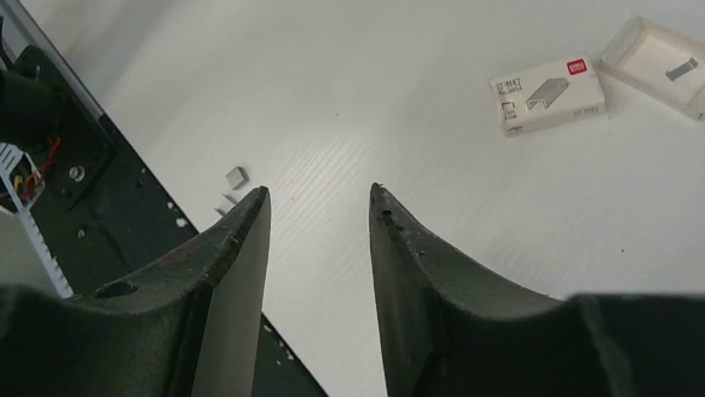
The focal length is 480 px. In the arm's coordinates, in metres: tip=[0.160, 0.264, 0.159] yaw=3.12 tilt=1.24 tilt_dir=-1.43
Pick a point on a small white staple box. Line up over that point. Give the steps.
Small white staple box: pixel (555, 92)
Going straight down, the gripper lands at: (431, 241)
Error right in the image: about 0.076 m
Error up in the image: about 0.072 m
Image right, in the arm's axes = (cos(yaw), sin(yaw)) = (cos(3.12), sin(3.12)) = (-1.000, 0.022)
Image up, in the arm's axes = (-sin(yaw), cos(yaw)) = (-0.022, -1.000)
Move = error right * image right + error up * image up = 0.076 * (-1.000, 0.022) + 0.072 * (-0.022, -1.000) = (-0.078, -0.070) m
New position = tip + move = (0.160, 0.264) + (-0.078, -0.070) = (0.082, 0.194) m
Distance to move = sqrt((-0.078)^2 + (-0.070)^2) = 0.105 m
Lined up to begin with (within 0.02 m)? 0.105 >= 0.02, so no
